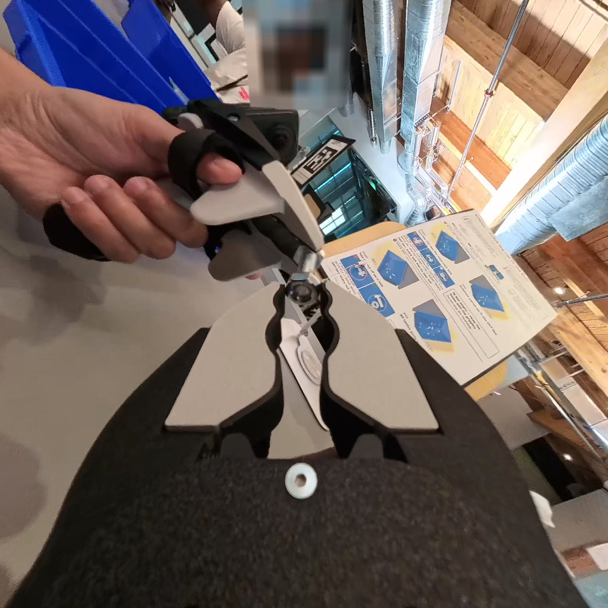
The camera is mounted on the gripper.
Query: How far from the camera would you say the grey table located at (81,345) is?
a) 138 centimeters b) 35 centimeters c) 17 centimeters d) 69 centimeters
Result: c
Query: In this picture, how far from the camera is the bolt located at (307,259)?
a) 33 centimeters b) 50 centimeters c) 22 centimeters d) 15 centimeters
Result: d
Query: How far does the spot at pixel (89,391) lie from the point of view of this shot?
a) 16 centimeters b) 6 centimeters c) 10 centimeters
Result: a
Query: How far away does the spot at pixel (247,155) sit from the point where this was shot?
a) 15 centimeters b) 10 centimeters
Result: a
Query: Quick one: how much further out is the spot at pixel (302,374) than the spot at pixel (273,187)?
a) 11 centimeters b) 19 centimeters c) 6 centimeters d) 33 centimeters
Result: d
